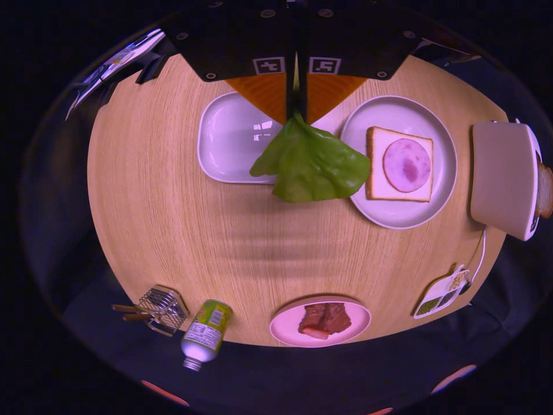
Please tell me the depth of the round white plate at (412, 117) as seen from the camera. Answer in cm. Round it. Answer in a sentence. It's roughly 19 centimetres from the lens.
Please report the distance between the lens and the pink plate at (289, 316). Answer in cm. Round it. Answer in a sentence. Its depth is about 32 centimetres.
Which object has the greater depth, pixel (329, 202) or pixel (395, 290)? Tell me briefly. Probably pixel (395, 290).
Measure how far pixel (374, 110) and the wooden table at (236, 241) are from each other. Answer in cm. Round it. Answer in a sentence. That's roughly 30 centimetres.
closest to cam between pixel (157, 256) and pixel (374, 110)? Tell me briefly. Pixel (374, 110), I think.
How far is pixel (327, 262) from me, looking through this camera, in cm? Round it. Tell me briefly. 28 centimetres.
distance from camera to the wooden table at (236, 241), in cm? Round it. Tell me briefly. About 28 centimetres from the camera.
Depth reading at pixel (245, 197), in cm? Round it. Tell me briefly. 26 centimetres.
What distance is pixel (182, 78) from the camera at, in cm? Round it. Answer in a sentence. That's 21 centimetres.
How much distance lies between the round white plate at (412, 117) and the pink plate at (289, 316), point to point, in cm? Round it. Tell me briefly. 46 centimetres
